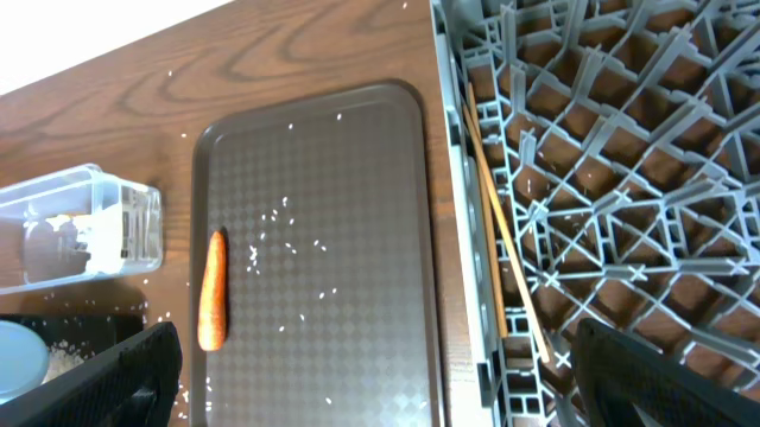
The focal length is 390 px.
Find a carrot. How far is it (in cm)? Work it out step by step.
Pixel: (211, 312)
Endpoints: (212, 236), (212, 350)
Span in the image = 350 − 236 = 114 px
Actual span ≈ 13.2 cm
Distance from the camera = focal length × actual span ÷ span in the image = 390 × 13.2 ÷ 114 = 45.2 cm
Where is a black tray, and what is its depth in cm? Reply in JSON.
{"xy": [325, 152], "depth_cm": 44.2}
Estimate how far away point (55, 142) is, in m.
0.62
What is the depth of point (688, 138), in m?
0.32
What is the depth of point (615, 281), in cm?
32.6
